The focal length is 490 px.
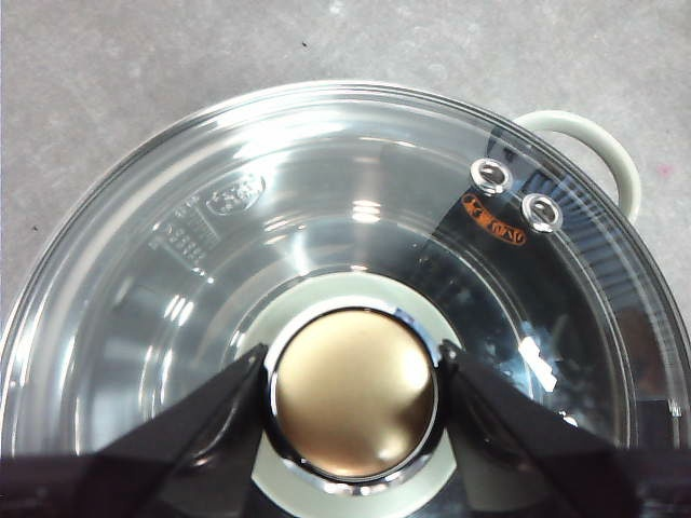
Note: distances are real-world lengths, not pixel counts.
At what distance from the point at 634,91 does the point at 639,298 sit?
251mm

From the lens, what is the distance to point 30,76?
36.2 centimetres

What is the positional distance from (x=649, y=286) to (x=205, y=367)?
0.586 ft

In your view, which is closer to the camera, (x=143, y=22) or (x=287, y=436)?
(x=287, y=436)

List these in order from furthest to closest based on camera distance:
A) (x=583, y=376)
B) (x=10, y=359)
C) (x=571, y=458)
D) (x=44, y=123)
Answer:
(x=44, y=123), (x=583, y=376), (x=10, y=359), (x=571, y=458)

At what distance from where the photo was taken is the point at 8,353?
17.0 cm

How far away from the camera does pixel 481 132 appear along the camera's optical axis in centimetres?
20.0

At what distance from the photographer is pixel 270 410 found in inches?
4.86

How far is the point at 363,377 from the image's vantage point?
4.86 inches

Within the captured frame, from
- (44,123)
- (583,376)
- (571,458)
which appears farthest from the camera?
(44,123)

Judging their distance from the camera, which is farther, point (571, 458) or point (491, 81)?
point (491, 81)

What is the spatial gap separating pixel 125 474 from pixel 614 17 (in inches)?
17.55

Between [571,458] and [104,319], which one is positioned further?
[104,319]

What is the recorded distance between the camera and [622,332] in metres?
0.189

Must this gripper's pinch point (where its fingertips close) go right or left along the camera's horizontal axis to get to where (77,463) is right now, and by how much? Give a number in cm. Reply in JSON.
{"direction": "left", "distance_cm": 4.8}

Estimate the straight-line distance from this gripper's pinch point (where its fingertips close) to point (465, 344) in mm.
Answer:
91

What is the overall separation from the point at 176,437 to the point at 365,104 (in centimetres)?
14.9

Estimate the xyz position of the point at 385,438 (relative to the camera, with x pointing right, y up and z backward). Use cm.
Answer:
(0.8, -4.4, -12.0)

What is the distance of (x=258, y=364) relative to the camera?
5.11 inches

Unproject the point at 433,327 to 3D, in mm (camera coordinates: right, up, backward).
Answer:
(25, -21, -154)

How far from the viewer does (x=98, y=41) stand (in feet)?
1.212

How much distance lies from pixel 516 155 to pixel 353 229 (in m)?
0.074

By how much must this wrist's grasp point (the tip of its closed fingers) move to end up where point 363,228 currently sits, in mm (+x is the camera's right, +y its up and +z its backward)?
(4, 41, -82)

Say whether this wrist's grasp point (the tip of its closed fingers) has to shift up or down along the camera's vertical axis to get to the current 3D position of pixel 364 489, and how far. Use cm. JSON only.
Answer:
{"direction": "down", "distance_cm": 2.8}

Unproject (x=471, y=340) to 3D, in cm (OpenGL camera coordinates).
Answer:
(5.0, -3.5, -21.0)

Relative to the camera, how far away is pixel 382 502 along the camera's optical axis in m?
0.135

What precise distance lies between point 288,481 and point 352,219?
0.112m
